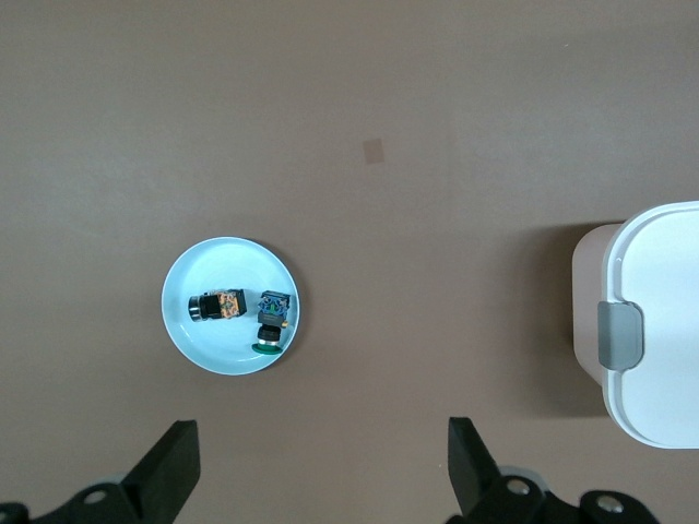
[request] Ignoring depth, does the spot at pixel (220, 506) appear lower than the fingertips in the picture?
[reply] yes
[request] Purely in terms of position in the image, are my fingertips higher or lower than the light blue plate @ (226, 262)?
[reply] lower
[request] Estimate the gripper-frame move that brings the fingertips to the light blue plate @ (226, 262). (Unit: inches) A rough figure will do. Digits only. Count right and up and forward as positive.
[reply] (-6, +1, +16)
